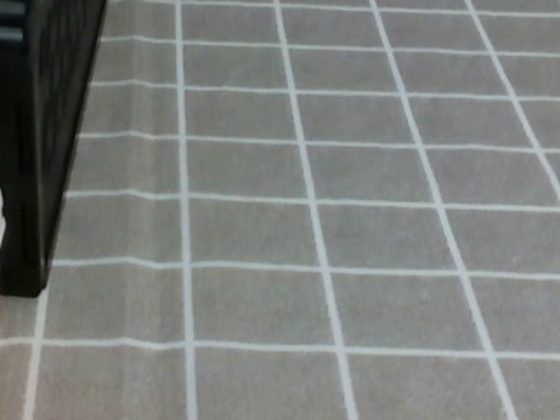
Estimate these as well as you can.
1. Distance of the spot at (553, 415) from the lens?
33.8 centimeters.
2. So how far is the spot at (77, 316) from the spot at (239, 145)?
11.9 centimeters.
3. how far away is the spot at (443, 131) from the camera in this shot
45.7 centimeters.
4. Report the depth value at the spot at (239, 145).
43.3 centimeters.
